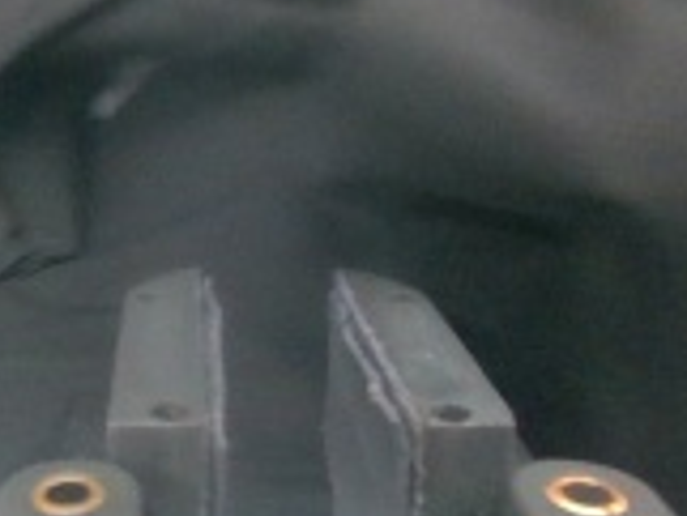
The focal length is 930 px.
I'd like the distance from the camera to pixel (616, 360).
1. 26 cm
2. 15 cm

2

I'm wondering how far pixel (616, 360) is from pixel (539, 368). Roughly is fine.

1 cm.

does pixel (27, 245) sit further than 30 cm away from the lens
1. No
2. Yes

1

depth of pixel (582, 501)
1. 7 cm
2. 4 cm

1

